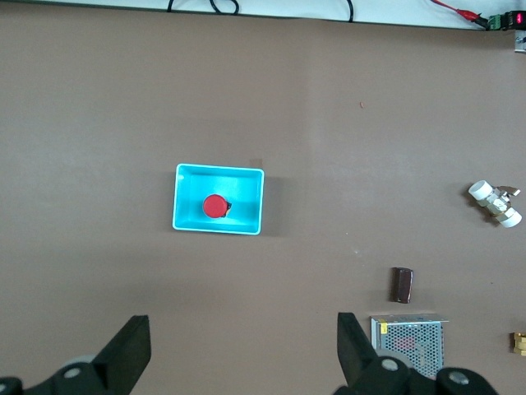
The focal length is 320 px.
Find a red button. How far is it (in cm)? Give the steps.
Location: (214, 206)
Edges: (203, 206), (228, 206)
Size in the image = 228 - 203 = 25 px
Real size ≈ 3.7 cm
Depth = focal length · real size / size in the image = 320 · 3.7 / 25 = 47.4 cm
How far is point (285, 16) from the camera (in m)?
0.59
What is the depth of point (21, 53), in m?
0.58
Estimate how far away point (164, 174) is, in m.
0.59
